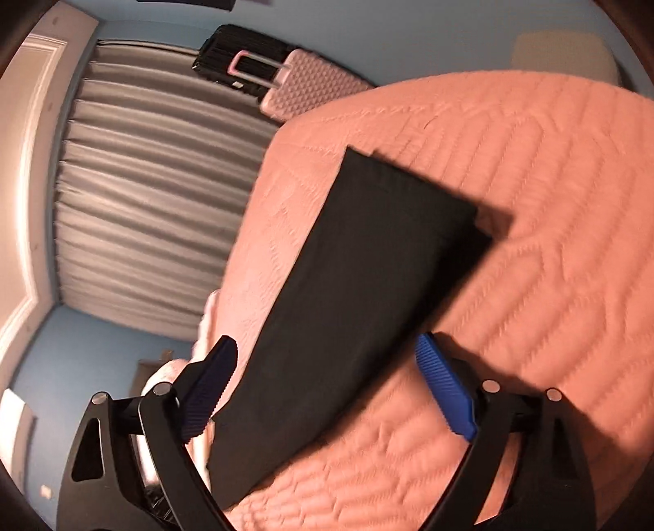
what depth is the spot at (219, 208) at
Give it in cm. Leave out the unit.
164.9
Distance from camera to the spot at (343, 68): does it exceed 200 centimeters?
No
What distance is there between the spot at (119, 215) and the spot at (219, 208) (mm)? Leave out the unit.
841
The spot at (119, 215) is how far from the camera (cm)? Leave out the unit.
142.8
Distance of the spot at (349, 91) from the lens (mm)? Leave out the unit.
1149
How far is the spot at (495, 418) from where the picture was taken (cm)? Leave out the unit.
5.1
